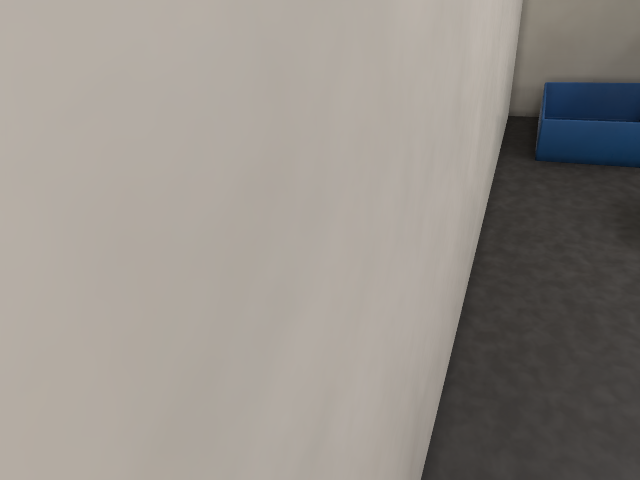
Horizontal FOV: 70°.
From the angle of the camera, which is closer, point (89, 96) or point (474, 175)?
point (89, 96)

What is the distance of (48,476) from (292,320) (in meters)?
0.143

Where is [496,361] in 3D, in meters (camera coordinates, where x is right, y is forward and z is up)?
(0.471, 1.220, -0.324)

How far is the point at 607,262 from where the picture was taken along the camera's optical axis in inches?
58.88

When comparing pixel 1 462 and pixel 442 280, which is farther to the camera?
pixel 442 280

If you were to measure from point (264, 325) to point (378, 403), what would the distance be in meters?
0.308

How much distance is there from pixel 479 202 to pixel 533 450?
73.6 cm

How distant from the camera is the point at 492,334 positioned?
1.298 metres

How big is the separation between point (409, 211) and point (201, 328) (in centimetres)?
35.4

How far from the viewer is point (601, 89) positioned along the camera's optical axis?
232.6 centimetres

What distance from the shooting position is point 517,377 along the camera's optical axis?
1172mm

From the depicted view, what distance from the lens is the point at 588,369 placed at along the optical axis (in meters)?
1.169

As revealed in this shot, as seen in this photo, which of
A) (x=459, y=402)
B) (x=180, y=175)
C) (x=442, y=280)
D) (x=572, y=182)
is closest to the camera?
(x=180, y=175)

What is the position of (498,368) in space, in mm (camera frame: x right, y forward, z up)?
(469, 1201, -338)

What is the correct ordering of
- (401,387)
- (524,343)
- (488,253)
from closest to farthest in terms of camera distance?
1. (401,387)
2. (524,343)
3. (488,253)

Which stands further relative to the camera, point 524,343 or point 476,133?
point 524,343

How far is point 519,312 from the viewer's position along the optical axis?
1.356 metres

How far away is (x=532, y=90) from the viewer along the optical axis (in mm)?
2486

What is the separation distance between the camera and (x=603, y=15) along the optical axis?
86.01 inches

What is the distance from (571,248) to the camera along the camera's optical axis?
157.4 centimetres

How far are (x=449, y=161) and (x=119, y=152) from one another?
65.1 cm

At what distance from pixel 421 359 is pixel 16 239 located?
0.703 metres

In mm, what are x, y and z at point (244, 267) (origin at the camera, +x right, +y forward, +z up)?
(-32, 196, -12)
